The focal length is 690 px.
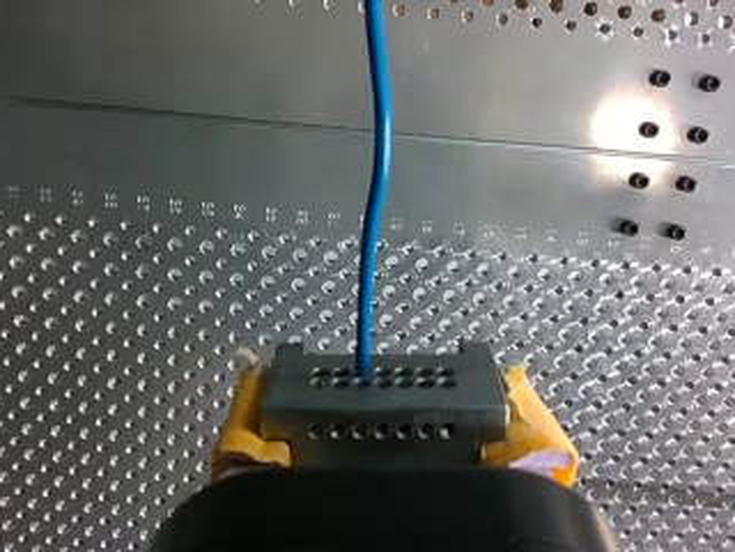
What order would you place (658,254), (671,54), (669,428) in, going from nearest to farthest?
(671,54) < (658,254) < (669,428)

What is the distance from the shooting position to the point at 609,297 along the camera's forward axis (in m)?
0.455

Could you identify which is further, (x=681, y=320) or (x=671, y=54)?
(x=681, y=320)

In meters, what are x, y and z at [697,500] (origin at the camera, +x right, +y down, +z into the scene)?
(0.239, 0.162, 0.498)

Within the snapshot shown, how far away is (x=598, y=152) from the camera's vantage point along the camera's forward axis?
430 millimetres

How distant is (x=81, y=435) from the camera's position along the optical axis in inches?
19.01

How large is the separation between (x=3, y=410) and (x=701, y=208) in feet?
1.581

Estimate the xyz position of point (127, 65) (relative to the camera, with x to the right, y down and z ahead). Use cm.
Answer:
(-14.2, -12.4, 41.4)

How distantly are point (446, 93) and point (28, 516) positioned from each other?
1.365ft

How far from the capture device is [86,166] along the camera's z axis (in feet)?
1.414

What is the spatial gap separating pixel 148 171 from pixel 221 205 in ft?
0.160

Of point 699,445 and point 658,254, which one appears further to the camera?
point 699,445

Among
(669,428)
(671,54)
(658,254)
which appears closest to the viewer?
(671,54)

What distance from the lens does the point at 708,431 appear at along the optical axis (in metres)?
0.482

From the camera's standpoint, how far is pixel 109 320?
45.9 centimetres

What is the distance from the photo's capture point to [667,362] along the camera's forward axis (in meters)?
0.468

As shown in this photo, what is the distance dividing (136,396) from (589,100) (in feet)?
1.152

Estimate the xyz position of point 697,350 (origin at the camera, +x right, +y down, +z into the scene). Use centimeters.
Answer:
(22.2, 5.0, 46.5)

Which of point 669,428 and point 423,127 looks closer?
point 423,127

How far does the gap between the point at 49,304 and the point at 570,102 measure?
355 millimetres

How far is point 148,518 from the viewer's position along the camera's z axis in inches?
19.72

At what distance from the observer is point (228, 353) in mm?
464

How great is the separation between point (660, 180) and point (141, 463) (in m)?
0.397
